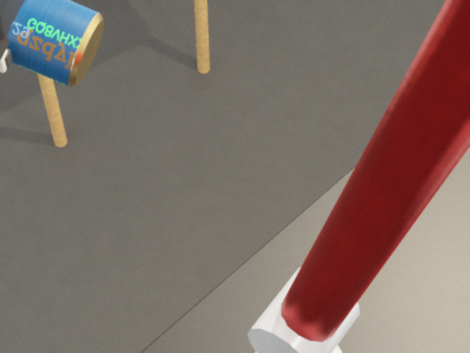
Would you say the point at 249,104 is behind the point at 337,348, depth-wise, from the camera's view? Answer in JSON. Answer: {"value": true}
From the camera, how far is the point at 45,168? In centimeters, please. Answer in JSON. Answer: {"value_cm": 226.1}
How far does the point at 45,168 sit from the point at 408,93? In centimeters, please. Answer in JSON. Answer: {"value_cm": 176.0}
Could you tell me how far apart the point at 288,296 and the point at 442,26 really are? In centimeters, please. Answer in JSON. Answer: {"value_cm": 39.6}
